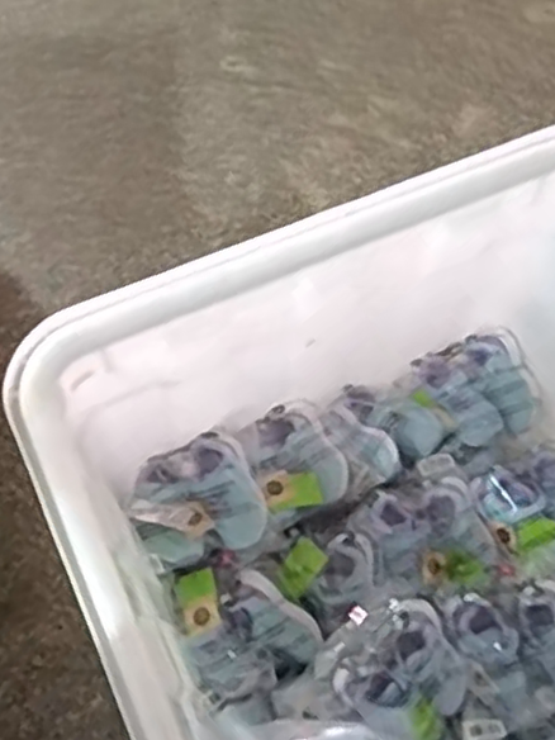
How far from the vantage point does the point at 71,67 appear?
1.776 m

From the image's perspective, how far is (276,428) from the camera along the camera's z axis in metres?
1.153

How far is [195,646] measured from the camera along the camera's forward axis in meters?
1.020

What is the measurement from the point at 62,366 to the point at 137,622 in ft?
0.849

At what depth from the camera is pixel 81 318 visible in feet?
2.690

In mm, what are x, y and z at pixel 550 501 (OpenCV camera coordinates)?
(369, 178, 1116)

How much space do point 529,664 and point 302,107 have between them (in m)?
1.212

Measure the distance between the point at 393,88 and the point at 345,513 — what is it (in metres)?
1.041

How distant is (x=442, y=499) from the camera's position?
1.120m

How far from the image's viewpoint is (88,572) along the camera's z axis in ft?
2.420

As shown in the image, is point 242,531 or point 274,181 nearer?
point 242,531

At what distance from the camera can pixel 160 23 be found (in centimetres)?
183.4

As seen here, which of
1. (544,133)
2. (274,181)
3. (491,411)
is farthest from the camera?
(274,181)

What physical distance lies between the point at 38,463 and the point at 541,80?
1.504 metres

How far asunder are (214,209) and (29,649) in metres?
0.880

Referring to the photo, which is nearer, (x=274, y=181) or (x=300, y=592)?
(x=300, y=592)

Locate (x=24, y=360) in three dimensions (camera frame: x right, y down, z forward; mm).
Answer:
(-245, -9, 796)

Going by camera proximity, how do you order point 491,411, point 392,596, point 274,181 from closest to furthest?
point 392,596 → point 491,411 → point 274,181

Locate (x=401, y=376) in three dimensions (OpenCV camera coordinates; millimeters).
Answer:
(184, 11, 1239)

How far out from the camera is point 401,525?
1.108m

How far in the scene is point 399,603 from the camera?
1.032m

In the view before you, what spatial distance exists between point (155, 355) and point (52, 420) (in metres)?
0.142
